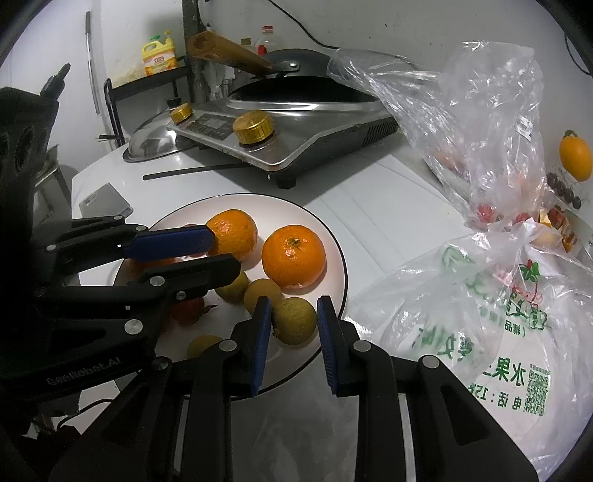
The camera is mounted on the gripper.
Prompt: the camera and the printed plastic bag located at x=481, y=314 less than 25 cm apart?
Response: Yep

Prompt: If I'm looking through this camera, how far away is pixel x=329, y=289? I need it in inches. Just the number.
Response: 5.6

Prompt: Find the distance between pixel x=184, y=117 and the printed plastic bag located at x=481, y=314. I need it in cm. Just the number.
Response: 46.9

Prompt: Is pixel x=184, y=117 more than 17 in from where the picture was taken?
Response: Nope

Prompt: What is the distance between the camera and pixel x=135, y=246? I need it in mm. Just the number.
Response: 108

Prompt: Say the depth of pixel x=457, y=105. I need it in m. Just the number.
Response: 0.177

